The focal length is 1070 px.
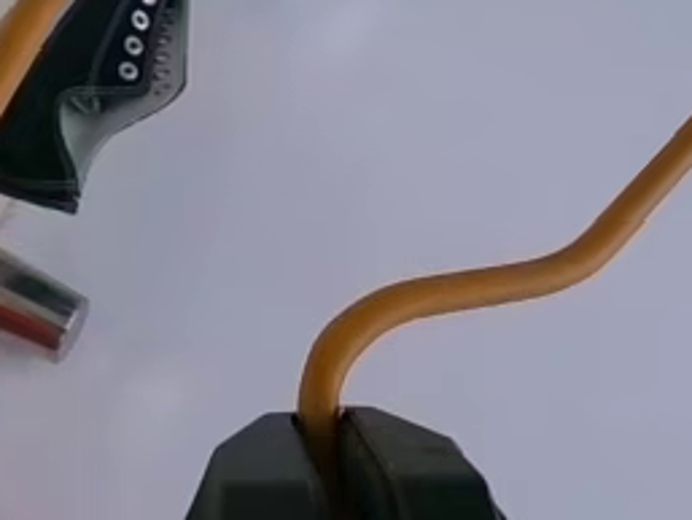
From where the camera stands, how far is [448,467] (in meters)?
0.081

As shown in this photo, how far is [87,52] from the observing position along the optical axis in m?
0.574

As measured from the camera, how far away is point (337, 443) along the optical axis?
9.4 centimetres

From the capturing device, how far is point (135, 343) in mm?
688

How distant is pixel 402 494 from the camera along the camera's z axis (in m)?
0.076
